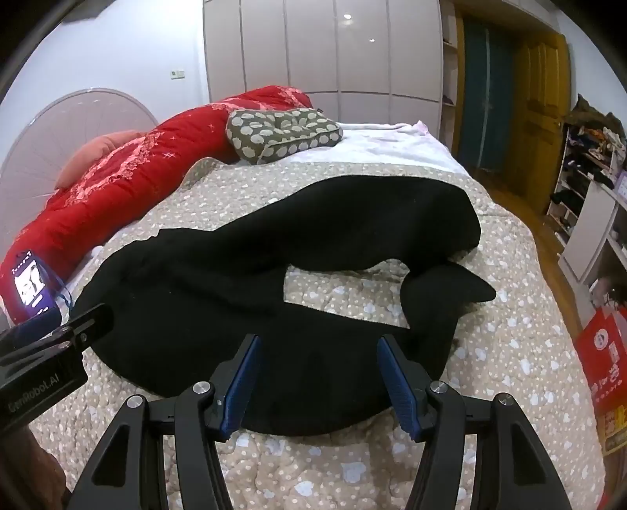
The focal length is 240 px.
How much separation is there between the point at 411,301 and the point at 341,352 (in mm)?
83

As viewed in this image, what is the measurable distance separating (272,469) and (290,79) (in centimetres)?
229.9

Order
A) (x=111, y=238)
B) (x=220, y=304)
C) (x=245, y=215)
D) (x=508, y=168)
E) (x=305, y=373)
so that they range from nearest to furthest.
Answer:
(x=305, y=373) < (x=220, y=304) < (x=245, y=215) < (x=111, y=238) < (x=508, y=168)

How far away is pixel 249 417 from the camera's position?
0.152m

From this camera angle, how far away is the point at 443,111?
1.798 m

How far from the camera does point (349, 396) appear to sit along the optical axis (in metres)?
0.154

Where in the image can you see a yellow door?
(541, 130)

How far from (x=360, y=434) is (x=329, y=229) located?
0.201 metres

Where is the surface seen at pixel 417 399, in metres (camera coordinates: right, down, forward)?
(0.035, 0.041, 0.070)

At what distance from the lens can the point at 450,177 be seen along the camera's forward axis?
0.500 metres

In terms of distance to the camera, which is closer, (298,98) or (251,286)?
(251,286)

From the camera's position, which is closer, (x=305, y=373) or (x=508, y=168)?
(x=305, y=373)

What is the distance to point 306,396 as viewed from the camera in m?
0.160

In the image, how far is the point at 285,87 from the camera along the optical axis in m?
1.019

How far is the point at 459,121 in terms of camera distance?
1.835 metres

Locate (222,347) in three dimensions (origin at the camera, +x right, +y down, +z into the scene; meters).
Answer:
(-0.079, 0.059, 0.190)

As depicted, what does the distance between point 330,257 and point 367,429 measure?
17.8 cm

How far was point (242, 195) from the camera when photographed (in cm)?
45.4
